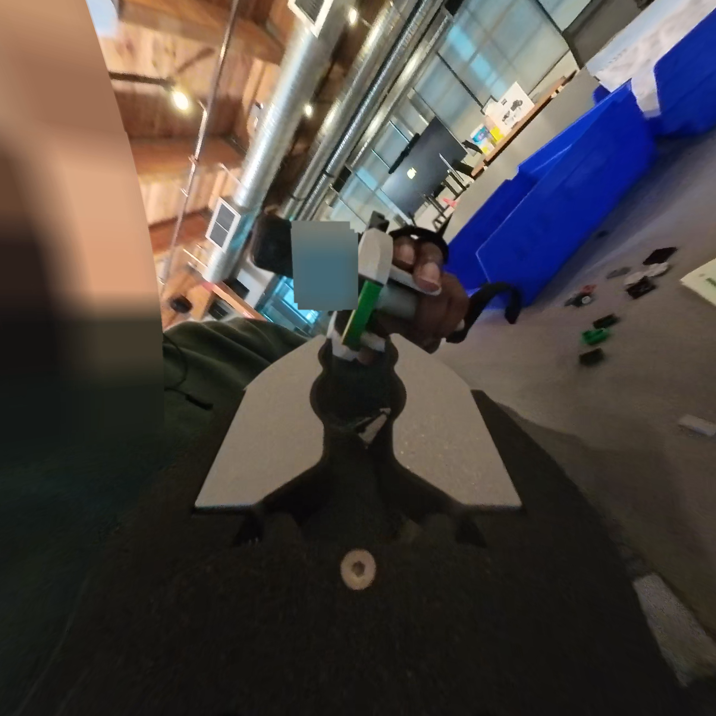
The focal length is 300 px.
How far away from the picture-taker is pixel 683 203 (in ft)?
0.969

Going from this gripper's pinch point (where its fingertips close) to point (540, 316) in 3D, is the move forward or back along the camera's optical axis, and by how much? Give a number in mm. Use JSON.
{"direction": "forward", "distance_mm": 209}

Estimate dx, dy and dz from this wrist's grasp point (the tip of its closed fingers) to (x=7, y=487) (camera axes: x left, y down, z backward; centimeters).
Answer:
(22.4, 9.1, -4.7)

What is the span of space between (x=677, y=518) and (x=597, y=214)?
0.388 meters

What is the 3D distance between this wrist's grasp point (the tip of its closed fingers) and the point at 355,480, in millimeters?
233

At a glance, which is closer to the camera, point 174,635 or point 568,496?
point 174,635

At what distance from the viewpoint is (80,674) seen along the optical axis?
0.042 m

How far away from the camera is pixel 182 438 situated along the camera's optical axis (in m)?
0.278

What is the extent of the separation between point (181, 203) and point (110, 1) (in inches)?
100.12

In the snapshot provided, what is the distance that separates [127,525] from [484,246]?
0.397m

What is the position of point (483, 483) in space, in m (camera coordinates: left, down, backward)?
(-0.028, 0.028, -0.067)

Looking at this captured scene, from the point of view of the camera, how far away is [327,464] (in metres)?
0.074

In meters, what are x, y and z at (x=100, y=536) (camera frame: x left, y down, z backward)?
(0.168, 0.117, -0.196)

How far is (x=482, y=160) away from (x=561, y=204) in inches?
106.24

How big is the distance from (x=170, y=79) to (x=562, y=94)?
131.05 inches

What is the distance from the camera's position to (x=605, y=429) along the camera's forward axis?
20.0 cm

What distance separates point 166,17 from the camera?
2152 millimetres

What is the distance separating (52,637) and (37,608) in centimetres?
1.9

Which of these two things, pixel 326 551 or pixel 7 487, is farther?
pixel 7 487

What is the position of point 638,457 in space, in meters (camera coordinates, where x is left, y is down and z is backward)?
(-0.162, 0.057, -0.174)

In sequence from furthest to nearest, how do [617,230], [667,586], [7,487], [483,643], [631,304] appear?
1. [617,230]
2. [631,304]
3. [7,487]
4. [667,586]
5. [483,643]

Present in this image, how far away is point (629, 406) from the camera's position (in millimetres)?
198

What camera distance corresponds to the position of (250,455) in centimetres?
7.3

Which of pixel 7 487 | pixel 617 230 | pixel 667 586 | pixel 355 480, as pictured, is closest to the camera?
pixel 667 586

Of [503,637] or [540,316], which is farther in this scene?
[540,316]

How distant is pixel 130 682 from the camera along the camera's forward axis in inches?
1.52

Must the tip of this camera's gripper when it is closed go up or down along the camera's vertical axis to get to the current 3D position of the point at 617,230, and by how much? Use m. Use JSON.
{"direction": "up", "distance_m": 0.141}
